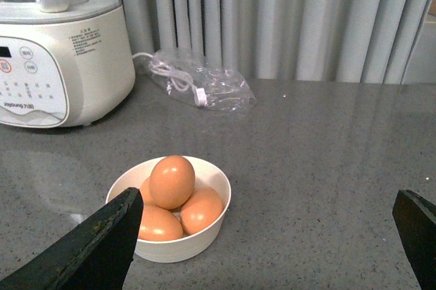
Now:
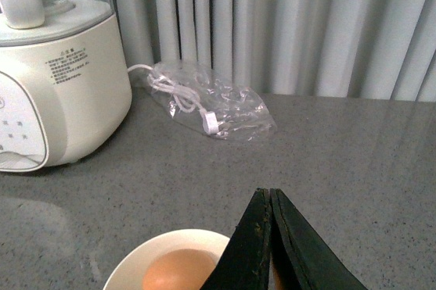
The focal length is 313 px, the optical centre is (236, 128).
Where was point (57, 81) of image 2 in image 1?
[77, 53]
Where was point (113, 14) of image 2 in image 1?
[121, 6]
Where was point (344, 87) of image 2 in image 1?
[318, 71]
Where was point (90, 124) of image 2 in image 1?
[101, 91]
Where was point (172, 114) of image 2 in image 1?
[169, 92]
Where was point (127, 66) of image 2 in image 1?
[132, 52]
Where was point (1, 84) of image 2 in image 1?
[36, 53]
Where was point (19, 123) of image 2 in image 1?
[48, 85]
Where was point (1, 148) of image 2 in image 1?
[32, 107]
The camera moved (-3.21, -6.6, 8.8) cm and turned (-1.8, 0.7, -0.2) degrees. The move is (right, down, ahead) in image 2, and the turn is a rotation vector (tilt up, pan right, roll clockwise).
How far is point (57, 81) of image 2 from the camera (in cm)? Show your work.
Match in image 1: (77, 53)
Lens distortion: small
With the camera's turn undone = (77, 53) rotated by (1.8, -0.7, 0.2) degrees = (71, 41)
Parallax in y = 41 − 81 = -40 px
Pixels from centre = 41 − 128 = -87 px
Depth = (focal length × move down − pixels from centre × move ahead) ÷ parallax = (313 × (-6.6) − (-87) × 8.8) ÷ (-40) = (-2065.8 − (-765.6)) ÷ (-40) = -1300.2 ÷ (-40) = 32.5 cm
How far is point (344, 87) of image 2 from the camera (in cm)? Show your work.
Match in image 1: (318, 71)
Lens distortion: small
With the camera's turn undone = (318, 71) rotated by (1.8, -0.7, 0.2) degrees = (315, 61)
Parallax in x = 315 − 344 = -29 px
Pixels from centre = 315 − 236 = 79 px
Depth = (focal length × move right − pixels from centre × move ahead) ÷ parallax = (313 × (-3.21) − 79 × 8.8) ÷ (-29) = (-1004.73 − 695.2) ÷ (-29) = -1699.93 ÷ (-29) = 58.6 cm
